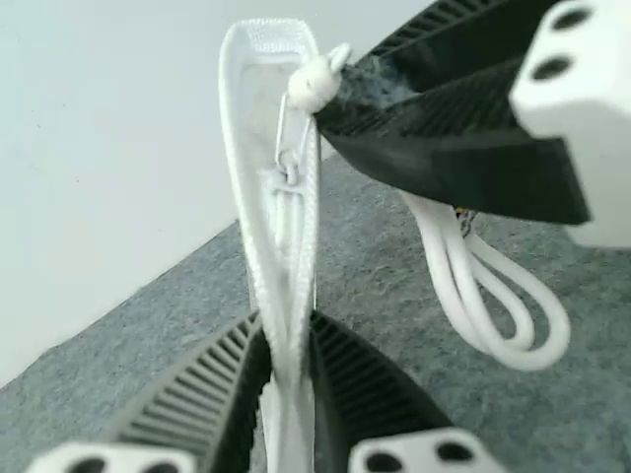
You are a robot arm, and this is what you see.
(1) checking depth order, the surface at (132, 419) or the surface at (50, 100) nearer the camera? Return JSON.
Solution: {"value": "surface at (132, 419)"}
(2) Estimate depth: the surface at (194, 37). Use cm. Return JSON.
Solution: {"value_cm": 43}
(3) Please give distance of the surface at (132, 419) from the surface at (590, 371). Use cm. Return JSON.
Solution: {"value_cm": 21}
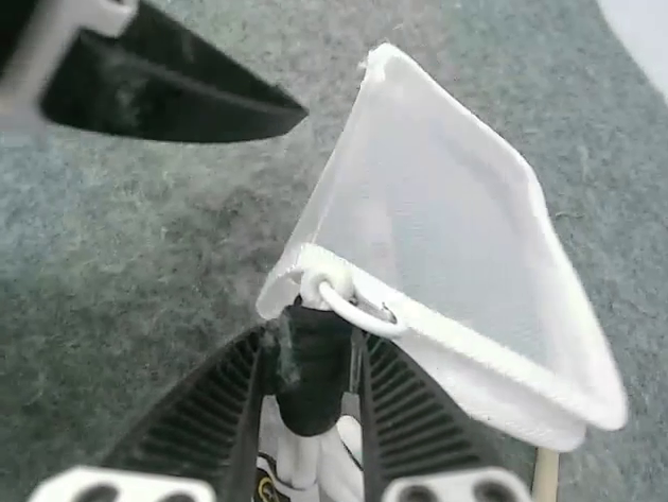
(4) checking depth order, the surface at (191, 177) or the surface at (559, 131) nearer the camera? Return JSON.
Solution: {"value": "surface at (191, 177)"}
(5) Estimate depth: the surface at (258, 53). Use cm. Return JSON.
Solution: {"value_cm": 34}
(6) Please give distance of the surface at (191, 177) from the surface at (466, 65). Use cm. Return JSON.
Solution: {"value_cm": 26}
